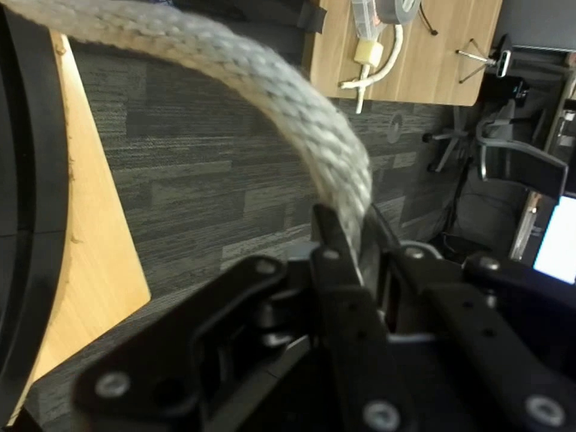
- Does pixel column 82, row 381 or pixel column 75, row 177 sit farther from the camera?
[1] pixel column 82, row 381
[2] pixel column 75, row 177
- [2]
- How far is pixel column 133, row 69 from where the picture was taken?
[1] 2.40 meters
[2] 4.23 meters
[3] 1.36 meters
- [3]
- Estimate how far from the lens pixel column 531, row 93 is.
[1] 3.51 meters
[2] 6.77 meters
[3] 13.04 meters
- [1]
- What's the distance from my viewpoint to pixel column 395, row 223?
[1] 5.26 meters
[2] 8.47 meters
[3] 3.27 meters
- [3]
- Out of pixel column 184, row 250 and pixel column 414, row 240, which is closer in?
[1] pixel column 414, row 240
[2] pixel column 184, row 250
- [2]
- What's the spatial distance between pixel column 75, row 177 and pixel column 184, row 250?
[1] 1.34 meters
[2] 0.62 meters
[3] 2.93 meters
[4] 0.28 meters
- [1]
